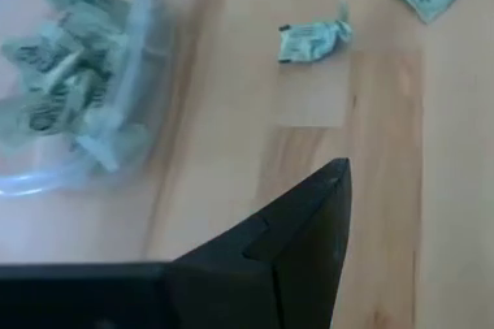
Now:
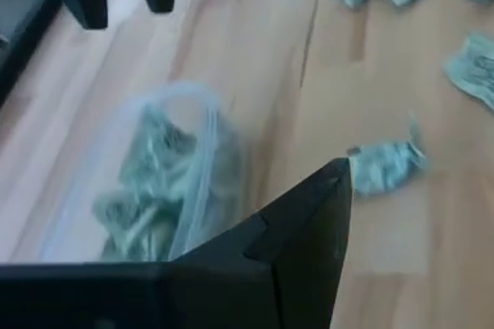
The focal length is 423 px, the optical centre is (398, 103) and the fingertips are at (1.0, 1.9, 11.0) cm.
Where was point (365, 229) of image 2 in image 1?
[291, 92]
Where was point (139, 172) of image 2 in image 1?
[54, 22]
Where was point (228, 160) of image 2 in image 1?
[158, 26]
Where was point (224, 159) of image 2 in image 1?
[154, 24]
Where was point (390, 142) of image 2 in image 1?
[320, 21]
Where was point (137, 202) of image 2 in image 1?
[54, 49]
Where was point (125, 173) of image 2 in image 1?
[36, 20]
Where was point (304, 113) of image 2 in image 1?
out of view
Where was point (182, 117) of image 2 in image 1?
out of view
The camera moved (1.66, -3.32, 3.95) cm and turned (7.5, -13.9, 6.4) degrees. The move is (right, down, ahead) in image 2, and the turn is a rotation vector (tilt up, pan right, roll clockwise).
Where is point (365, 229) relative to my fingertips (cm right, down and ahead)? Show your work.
In image 1: (291, 92)
Lens distortion: small
Without the rotation = (291, 92) rotated by (-7.5, 13.9, -6.4) degrees = (398, 153)
Disparity in y = 153 - 229 = -76 px
Pixels from centre = 153 - 103 = 50 px
Depth = (focal length * move down - pixels from centre * move ahead) / disparity = (423 * (-3.32) - 50 * 3.95) / (-76) = (-1404.36 - 197.5) / (-76) = -1601.86 / (-76) = 21.1 cm
Right of the camera = (x - centre x) * depth / focal length = (365 - 398) * 21.1 / 423 = -1.6 cm
Down from the camera = (y - centre y) * depth / focal length = (229 - 103) * 21.1 / 423 = 6.3 cm
Offset = (right, down, depth) - fingertips = (-1.6, 6.3, 21.1) - (1.0, 1.9, 11.0) = (-2.6, 4.4, 10.1) cm
Between the fingers? no
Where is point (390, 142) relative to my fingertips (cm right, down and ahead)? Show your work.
In image 1: (320, 21)
Lens distortion: small
Without the rotation = (320, 21) rotated by (-7.5, 13.9, -6.4) degrees = (419, 82)
Disparity in y = 82 - 142 = -60 px
Pixels from centre = 82 - 103 = -21 px
Depth = (focal length * move down - pixels from centre * move ahead) / disparity = (423 * (-3.32) - (-21) * 3.95) / (-60) = (-1404.36 - (-82.95)) / (-60) = -1321.41 / (-60) = 22.0 cm
Right of the camera = (x - centre x) * depth / focal length = (390 - 398) * 22.0 / 423 = -0.4 cm
Down from the camera = (y - centre y) * depth / focal length = (142 - 103) * 22.0 / 423 = 2.0 cm
Offset = (right, down, depth) - fingertips = (-0.4, 2.0, 22.0) - (1.0, 1.9, 11.0) = (-1.4, 0.1, 11.0) cm
Between the fingers? no
